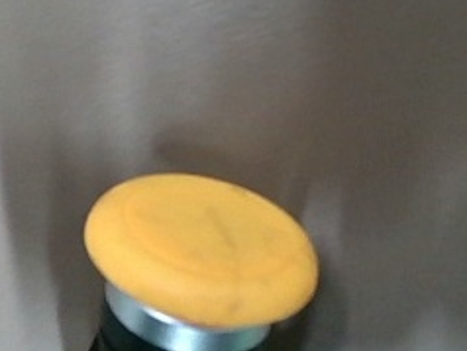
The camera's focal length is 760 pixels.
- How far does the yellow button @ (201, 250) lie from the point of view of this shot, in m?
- about 0.12 metres
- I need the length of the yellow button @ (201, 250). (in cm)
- about 4 centimetres
